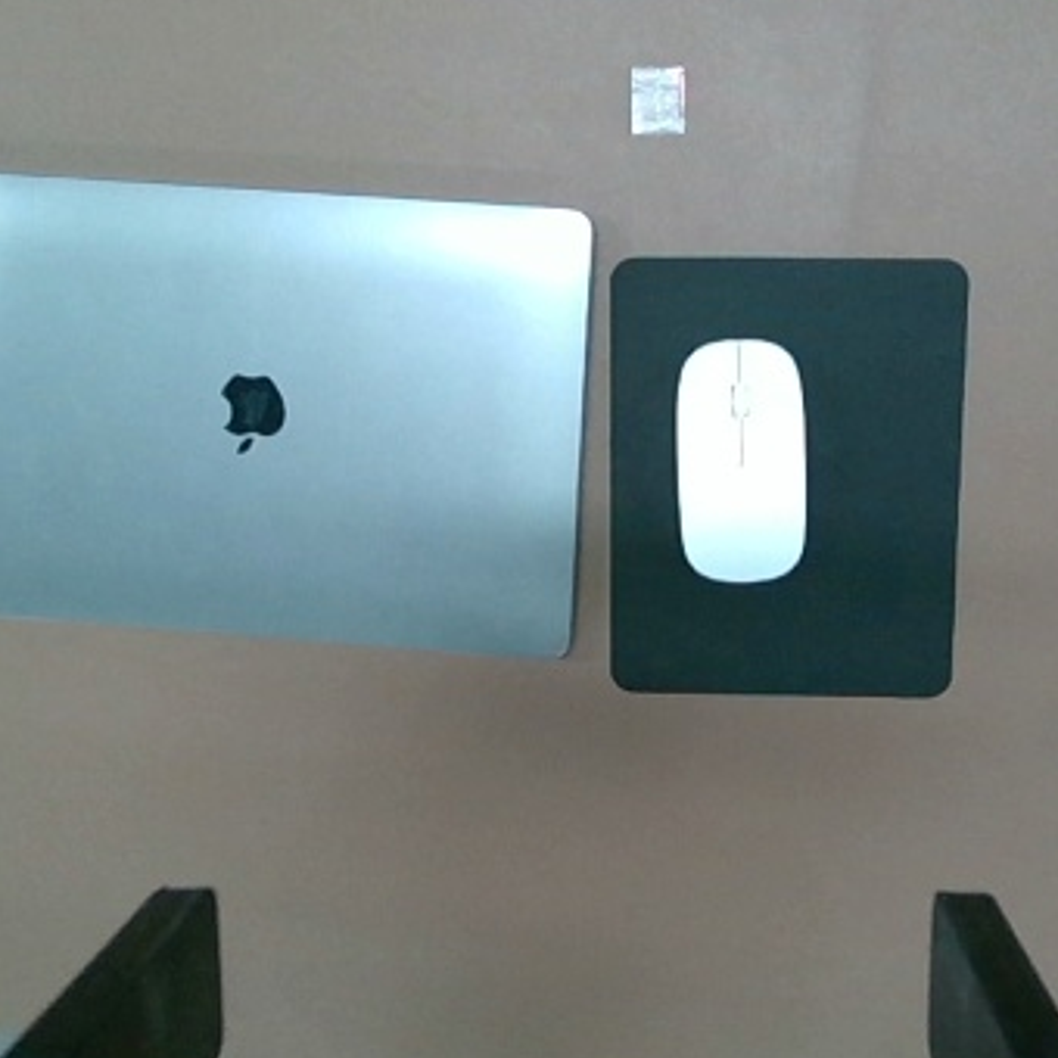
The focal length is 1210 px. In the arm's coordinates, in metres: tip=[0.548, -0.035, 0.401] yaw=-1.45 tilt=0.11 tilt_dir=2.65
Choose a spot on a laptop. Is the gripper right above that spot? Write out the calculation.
Laptop: pixel (247, 412)
Where the gripper would land: (684, 446)
Gap right in the picture ≈ -0.204 m
Gap up in the picture ≈ 0.020 m
Picture right, in the arm's axes = (cos(yaw), sin(yaw)) = (cos(-1.45), sin(-1.45)) = (0.121, -0.993)
Picture up, in the arm's axes = (-sin(yaw), cos(yaw)) = (0.993, 0.121)
Move = gap right × picture right + gap up × picture up = -0.204 × (0.121, -0.993) + 0.020 × (0.993, 0.121) = (-0.005, 0.205) m
New position = tip + move = (0.548, -0.035) + (-0.005, 0.205) = (0.543, 0.170) m
Distance to move = √((-0.005)² + 0.205²) = 0.205 m
Lined up (within 0.02 m)? 0.205 ≥ 0.02, so no
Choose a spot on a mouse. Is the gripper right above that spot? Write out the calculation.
Mouse: pixel (739, 381)
Where the gripper would land: (684, 446)
Gap right in the picture ≈ 0.026 m
Gap up in the picture ≈ 0.030 m
Picture right, in the arm's axes = (cos(yaw), sin(yaw)) = (cos(-1.45), sin(-1.45)) = (0.121, -0.993)
Picture up, in the arm's axes = (-sin(yaw), cos(yaw)) = (0.993, 0.121)
Move = gap right × picture right + gap up × picture up = 0.026 × (0.121, -0.993) + 0.030 × (0.993, 0.121) = (0.033, -0.022) m
New position = tip + move = (0.548, -0.035) + (0.033, -0.022) = (0.581, -0.057) m
Distance to move = √(0.033² + (-0.022)²) = 0.040 m
Lined up (within 0.02 m)? 0.040 ≥ 0.02, so no
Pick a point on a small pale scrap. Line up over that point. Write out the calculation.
Small pale scrap: pixel (655, 85)
Where the gripper would land: (684, 446)
Gap right in the picture ≈ -0.010 m
Gap up in the picture ≈ 0.163 m
Picture right, in the arm's axes = (cos(yaw), sin(yaw)) = (cos(-1.45), sin(-1.45)) = (0.121, -0.993)
Picture up, in the arm's axes = (-sin(yaw), cos(yaw)) = (0.993, 0.121)
Move = gap right × picture right + gap up × picture up = -0.010 × (0.121, -0.993) + 0.163 × (0.993, 0.121) = (0.161, 0.030) m
New position = tip + move = (0.548, -0.035) + (0.161, 0.030) = (0.709, -0.005) m
Distance to move = √(0.161² + 0.030²) = 0.164 m
Lined up before moving (within 0.02 m)? 0.164 ≥ 0.02, so no
